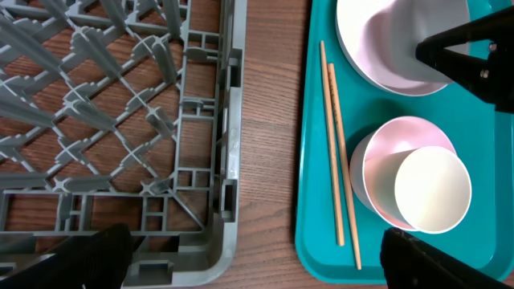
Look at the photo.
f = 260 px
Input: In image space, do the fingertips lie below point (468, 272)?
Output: no
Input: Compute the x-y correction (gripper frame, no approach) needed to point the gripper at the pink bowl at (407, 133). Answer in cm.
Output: 17.1 cm to the right, 4.6 cm down
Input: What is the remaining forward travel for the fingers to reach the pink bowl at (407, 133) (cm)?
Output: around 20.1 cm
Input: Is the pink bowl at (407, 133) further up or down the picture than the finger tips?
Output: up
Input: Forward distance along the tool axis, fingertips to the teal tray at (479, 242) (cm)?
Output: around 17.9 cm
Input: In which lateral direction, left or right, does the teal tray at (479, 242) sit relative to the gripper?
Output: right
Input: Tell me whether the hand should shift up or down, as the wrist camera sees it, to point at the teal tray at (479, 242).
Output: down
